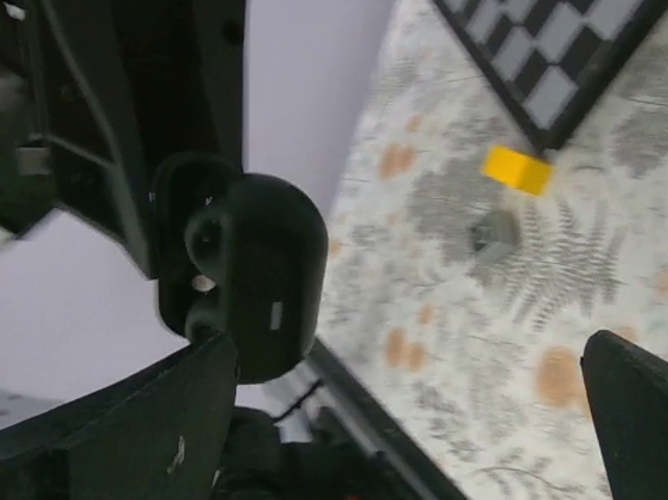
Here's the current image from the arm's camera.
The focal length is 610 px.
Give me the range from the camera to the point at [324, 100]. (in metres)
~0.824 m
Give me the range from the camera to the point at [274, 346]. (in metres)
~0.173 m
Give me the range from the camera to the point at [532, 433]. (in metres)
~0.389 m
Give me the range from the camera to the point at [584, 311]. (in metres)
~0.373 m
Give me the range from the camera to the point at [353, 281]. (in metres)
~0.696 m
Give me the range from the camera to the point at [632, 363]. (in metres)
~0.112 m
